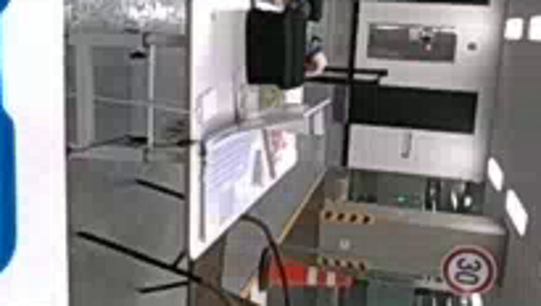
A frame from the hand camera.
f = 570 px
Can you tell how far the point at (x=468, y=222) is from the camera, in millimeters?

8222 millimeters

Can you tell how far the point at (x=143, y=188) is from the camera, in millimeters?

2658 millimeters

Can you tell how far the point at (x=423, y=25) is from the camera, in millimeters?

9138 millimeters

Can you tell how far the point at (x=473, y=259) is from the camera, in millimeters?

4882 millimeters

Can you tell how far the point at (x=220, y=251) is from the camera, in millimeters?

2302 millimeters

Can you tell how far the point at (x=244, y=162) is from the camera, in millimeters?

1559 millimeters

